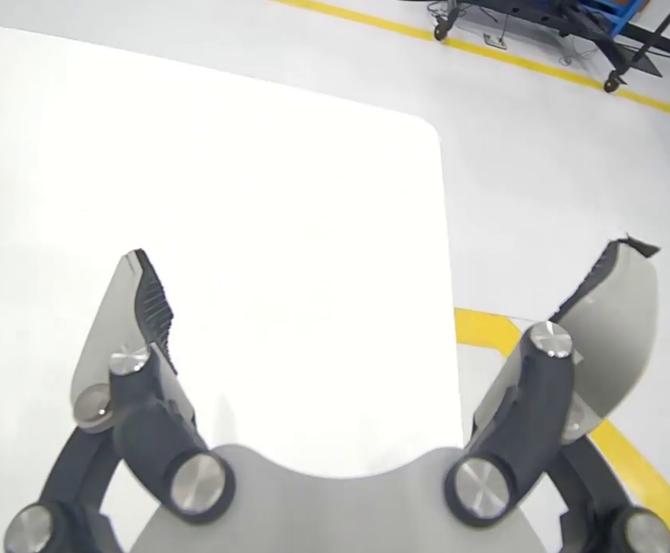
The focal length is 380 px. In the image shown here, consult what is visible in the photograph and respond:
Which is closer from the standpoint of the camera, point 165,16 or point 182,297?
point 182,297

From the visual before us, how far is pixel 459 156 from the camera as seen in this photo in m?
1.33

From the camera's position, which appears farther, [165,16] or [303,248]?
[165,16]

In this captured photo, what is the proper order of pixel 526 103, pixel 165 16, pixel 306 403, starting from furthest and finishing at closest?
pixel 526 103
pixel 165 16
pixel 306 403

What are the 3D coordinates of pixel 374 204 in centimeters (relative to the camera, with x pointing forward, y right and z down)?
(35.7, 3.4, -6.8)

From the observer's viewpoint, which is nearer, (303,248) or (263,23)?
(303,248)

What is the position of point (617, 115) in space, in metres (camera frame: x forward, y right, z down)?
(1.704, 1.399, -0.790)

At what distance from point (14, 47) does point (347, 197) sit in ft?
1.21

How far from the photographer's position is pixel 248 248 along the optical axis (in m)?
0.32

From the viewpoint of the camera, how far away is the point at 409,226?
0.35 m

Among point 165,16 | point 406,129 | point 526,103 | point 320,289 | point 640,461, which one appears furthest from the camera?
point 526,103

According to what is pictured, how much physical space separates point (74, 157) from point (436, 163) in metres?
0.34

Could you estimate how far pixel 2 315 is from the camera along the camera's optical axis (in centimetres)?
26.2

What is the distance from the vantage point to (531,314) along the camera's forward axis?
1.07 metres

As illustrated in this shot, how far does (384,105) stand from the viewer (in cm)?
139.0

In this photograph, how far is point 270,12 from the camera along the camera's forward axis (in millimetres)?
1565

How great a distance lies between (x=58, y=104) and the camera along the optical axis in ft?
1.12

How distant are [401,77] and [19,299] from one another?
61.98 inches

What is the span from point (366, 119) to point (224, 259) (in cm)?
22.3

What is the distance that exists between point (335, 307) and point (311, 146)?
0.17 meters

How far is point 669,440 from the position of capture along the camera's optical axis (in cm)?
97.0

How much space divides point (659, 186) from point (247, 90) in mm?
1850

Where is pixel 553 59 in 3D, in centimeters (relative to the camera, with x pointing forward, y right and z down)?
(185.3, 117.5, -116.8)
